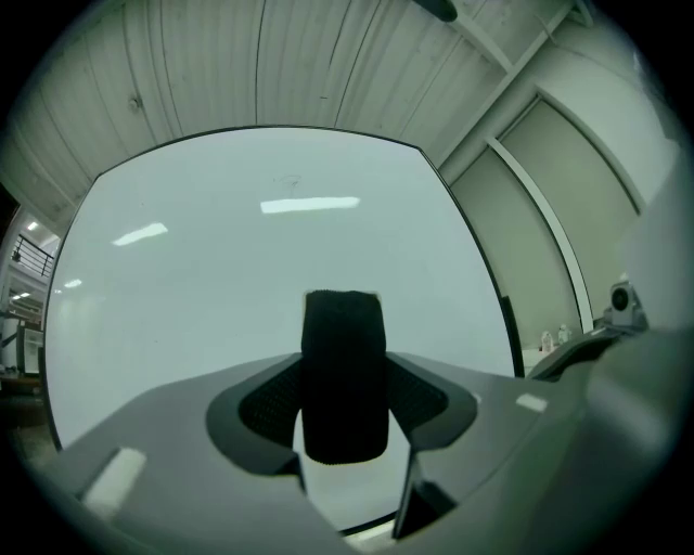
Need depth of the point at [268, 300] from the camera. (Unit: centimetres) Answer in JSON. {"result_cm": 18.2}
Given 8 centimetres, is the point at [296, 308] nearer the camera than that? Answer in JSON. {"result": false}
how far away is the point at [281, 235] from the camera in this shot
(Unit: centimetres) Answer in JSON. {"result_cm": 21.2}
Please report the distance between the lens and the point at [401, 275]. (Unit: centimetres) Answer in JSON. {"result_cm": 24.4}
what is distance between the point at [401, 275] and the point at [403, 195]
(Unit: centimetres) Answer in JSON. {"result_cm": 18.3}
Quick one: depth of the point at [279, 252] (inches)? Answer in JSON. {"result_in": 8.1}
